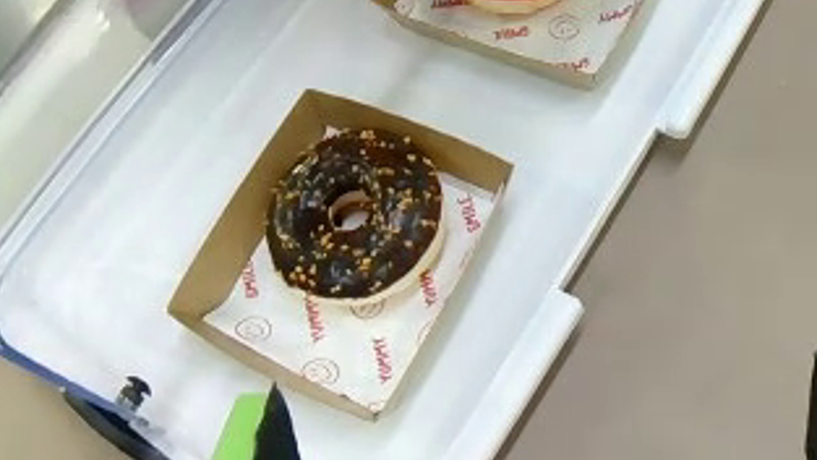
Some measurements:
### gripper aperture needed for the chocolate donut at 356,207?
8.8 centimeters.

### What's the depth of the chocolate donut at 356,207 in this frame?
46.1 centimeters.

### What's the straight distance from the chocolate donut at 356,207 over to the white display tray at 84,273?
17.9 centimeters.

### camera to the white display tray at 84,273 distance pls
49.7 centimeters.

